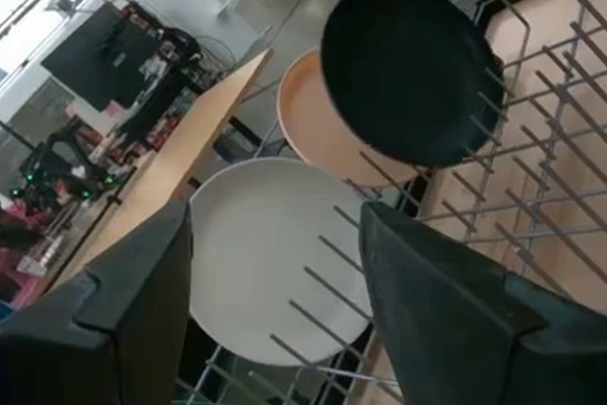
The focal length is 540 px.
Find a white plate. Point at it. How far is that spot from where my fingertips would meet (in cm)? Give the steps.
Where the fingertips would meet: at (278, 223), depth ≈ 11.0 cm
White plate: at (264, 261), depth ≈ 49.9 cm
Ahead = object depth - fingertip depth = 49.9 - 11.0 = 38.9 cm
Right of the fingertips ≈ 2.3 cm
Down from the fingertips ≈ 10.3 cm
Distance = √(ahead² + right² + down²) = √(38.9² + 2.3² + 10.3²) = 40.3 cm
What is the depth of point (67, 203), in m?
3.028
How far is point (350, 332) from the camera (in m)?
0.462
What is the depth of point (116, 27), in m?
3.173
